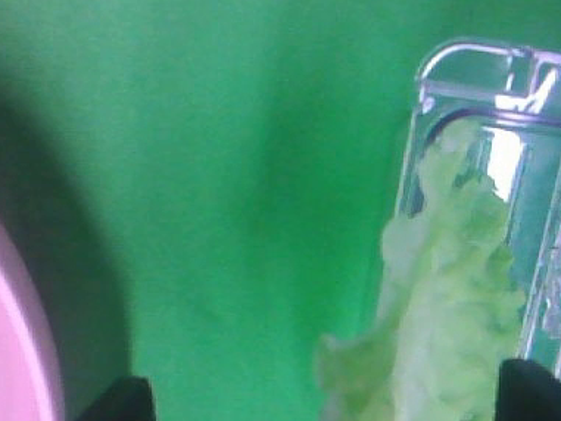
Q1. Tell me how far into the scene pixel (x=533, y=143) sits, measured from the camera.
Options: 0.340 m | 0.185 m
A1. 0.185 m

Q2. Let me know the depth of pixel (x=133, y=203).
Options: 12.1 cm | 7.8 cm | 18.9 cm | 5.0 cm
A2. 18.9 cm

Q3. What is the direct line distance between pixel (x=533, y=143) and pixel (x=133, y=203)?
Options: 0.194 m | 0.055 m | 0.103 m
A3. 0.103 m

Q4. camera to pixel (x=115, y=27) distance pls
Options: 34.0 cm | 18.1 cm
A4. 18.1 cm

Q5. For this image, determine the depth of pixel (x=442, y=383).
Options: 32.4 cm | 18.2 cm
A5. 18.2 cm

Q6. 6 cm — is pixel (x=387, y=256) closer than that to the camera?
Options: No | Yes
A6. No

